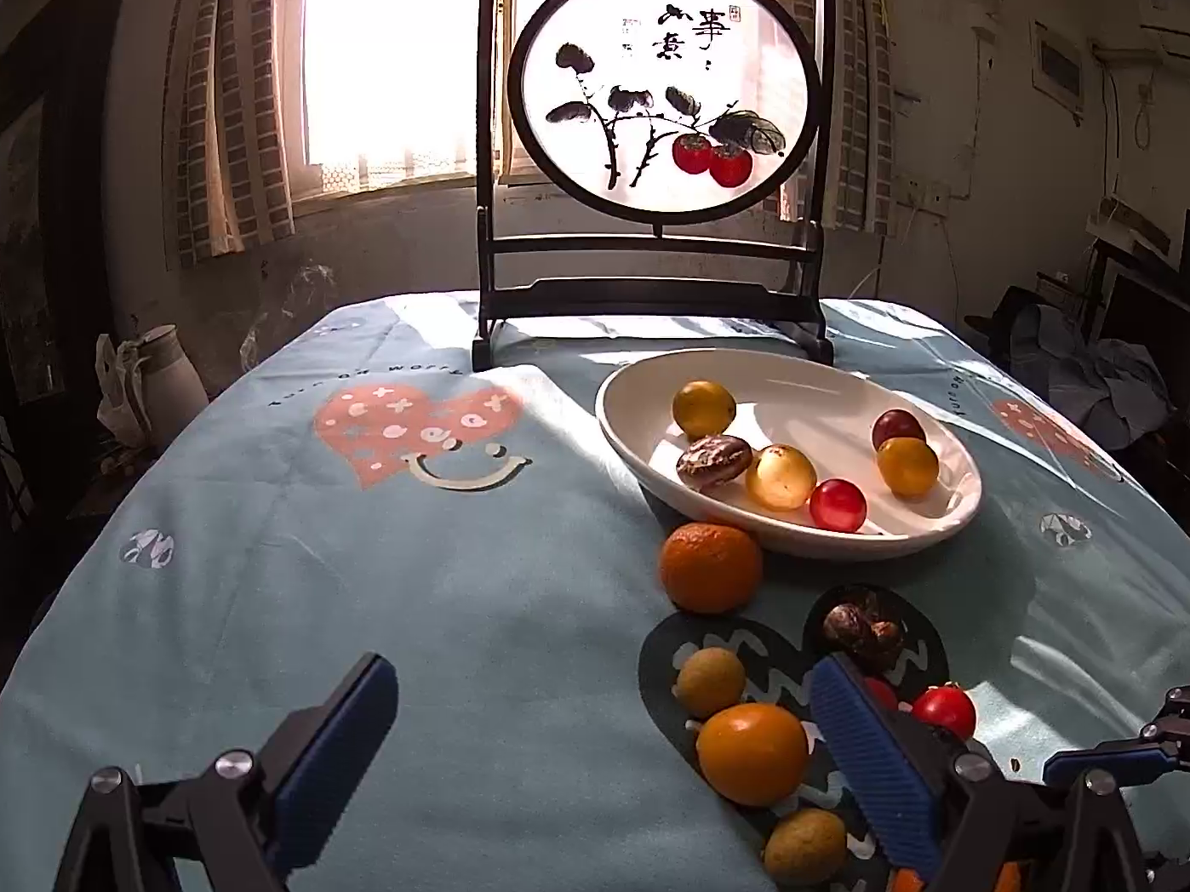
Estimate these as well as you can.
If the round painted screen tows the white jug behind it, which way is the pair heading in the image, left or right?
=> right
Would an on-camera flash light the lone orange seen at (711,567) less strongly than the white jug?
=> no
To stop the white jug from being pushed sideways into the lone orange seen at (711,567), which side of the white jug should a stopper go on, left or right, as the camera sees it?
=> right
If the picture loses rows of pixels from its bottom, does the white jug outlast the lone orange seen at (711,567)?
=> yes
